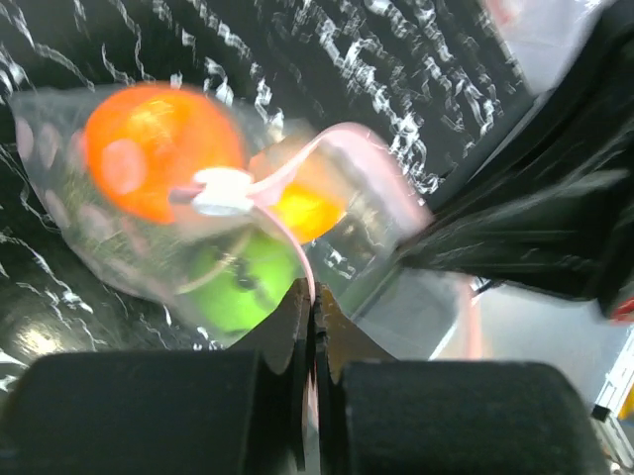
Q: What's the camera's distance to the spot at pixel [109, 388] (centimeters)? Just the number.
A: 3.2
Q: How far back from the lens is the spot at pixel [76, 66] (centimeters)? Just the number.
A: 33.3
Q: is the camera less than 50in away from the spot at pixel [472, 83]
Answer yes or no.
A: yes
